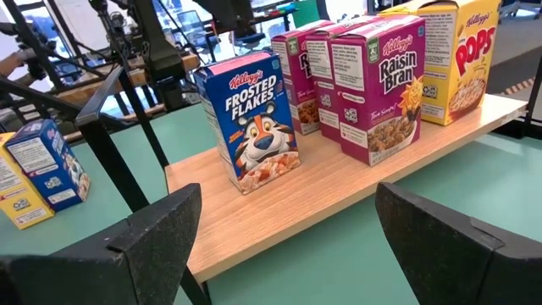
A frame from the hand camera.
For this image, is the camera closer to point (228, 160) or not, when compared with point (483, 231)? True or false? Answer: false
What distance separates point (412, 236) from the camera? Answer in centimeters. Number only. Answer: 8.5
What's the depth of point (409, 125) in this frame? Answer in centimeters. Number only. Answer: 27.0
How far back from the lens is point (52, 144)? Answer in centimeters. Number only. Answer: 40.3
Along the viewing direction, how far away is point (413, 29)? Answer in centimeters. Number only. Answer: 22.5
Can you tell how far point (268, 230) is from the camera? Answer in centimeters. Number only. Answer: 22.7
